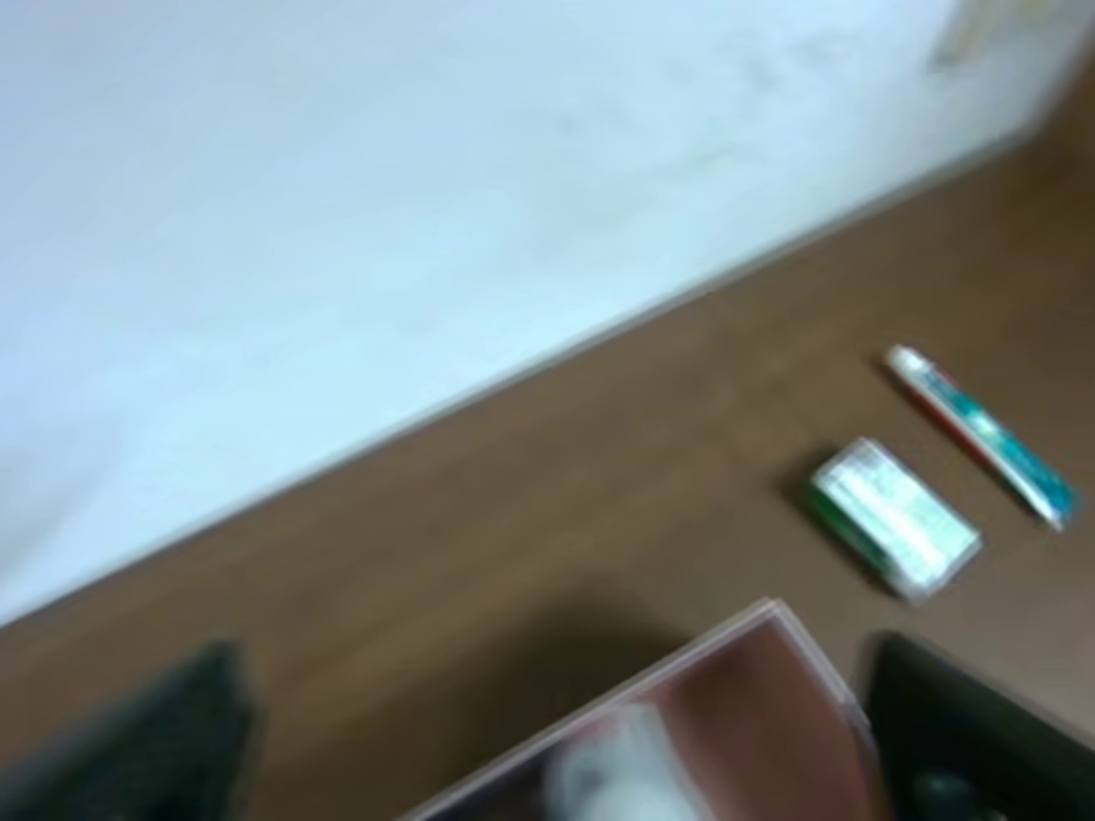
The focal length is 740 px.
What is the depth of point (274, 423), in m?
0.426
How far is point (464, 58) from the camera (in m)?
0.310
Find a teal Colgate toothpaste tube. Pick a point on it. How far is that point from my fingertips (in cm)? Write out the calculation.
Where the fingertips would meet: at (555, 674), depth ~ 9.5 cm
Teal Colgate toothpaste tube: at (959, 411), depth ~ 50.5 cm
Forward = object depth - fingertip depth = 50.5 - 9.5 = 41.0 cm
Right of the fingertips ~ 27.2 cm
Down from the fingertips ~ -3.4 cm
Distance = sqrt(forward**2 + right**2 + down**2) = sqrt(41.0**2 + 27.2**2 + (-3.4)**2) = 49.3 cm
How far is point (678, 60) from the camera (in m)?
0.380
